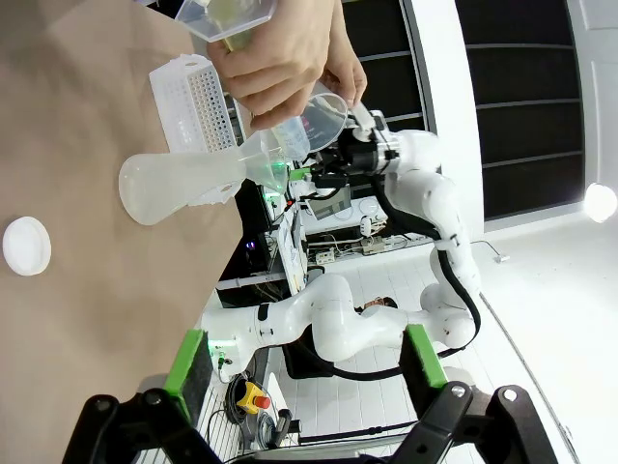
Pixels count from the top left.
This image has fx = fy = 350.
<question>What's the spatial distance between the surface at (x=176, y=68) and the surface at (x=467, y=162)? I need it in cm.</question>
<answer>Around 451.6cm.</answer>
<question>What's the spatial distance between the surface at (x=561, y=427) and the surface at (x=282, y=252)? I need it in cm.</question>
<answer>Around 257.6cm.</answer>
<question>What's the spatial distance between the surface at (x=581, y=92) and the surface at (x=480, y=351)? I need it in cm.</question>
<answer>Around 447.4cm.</answer>
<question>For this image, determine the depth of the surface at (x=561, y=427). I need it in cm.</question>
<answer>Around 193.9cm.</answer>
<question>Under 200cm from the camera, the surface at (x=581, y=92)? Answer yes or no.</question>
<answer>No.</answer>
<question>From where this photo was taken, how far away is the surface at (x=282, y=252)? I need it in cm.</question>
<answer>Around 197.6cm.</answer>
